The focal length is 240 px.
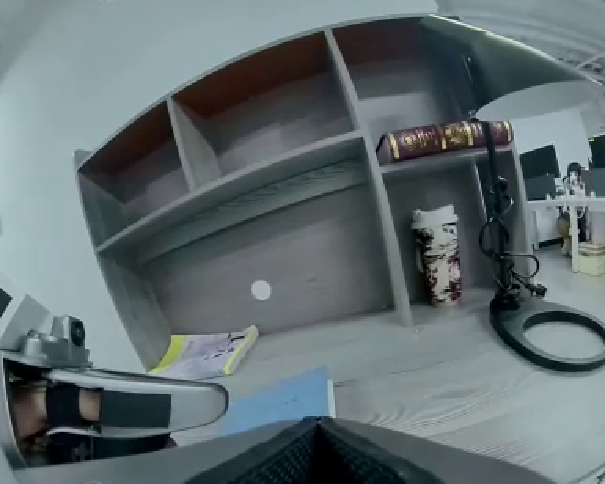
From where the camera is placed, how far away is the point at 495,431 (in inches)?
4.79

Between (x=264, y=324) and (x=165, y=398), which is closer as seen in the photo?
(x=165, y=398)

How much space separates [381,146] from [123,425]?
1.461 ft

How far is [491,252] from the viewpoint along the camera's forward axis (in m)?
0.319

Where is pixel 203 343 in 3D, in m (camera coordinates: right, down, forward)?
(-0.263, 0.252, 0.556)

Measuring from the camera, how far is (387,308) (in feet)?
1.594

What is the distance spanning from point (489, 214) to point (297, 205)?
16.45 inches

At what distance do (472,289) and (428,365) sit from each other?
0.931 feet

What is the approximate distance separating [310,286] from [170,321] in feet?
1.361

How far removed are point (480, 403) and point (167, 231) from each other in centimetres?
67.0

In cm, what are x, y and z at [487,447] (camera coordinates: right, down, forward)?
(15.1, 15.7, 11.1)

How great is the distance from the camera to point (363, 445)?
6.2 centimetres

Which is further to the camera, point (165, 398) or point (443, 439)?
point (443, 439)

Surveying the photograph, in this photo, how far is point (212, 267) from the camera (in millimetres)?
571

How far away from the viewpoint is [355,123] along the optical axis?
0.392 m

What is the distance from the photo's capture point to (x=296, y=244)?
53.3 centimetres

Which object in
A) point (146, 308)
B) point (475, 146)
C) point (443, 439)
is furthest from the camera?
point (146, 308)

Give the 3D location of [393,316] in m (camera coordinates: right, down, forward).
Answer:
(0.183, 0.145, 0.436)

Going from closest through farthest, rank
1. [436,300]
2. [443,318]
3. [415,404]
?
[415,404]
[443,318]
[436,300]

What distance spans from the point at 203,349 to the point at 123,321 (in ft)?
0.674

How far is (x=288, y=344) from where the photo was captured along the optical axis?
45.4 centimetres

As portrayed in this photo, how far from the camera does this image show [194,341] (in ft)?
1.860
